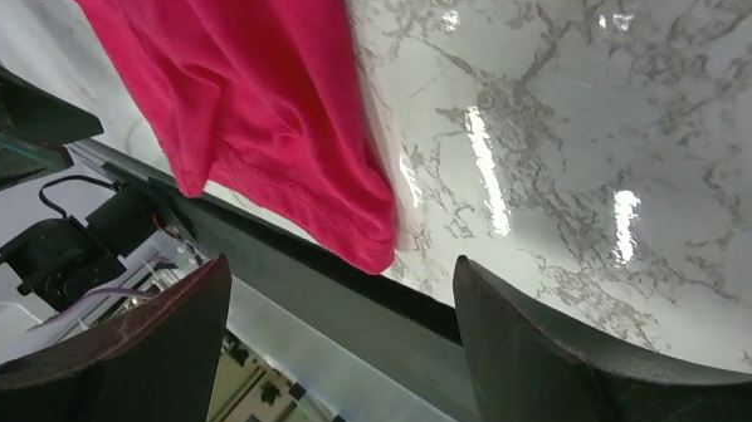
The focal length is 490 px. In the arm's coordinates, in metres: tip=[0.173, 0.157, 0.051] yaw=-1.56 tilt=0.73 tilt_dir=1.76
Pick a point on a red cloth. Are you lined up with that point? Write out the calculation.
Red cloth: at (211, 0)
Spot straight below the gripper: (424, 180)
Error right in the image ~ -0.065 m
Error up in the image ~ 0.052 m
Image right, in the arm's axes = (cos(yaw), sin(yaw)) = (cos(-1.56), sin(-1.56)) = (0.011, -1.000)
Image up, in the arm's axes = (-sin(yaw), cos(yaw)) = (1.000, 0.011)
Move = error right * image right + error up * image up = -0.065 * (0.011, -1.000) + 0.052 * (1.000, 0.011) = (0.051, 0.066) m
New position = tip + move = (0.173, 0.157) + (0.051, 0.066) = (0.224, 0.223) m
Length of the move = sqrt(0.051**2 + 0.066**2) = 0.083 m
Lined up (within 0.02 m)? 0.083 >= 0.02, so no
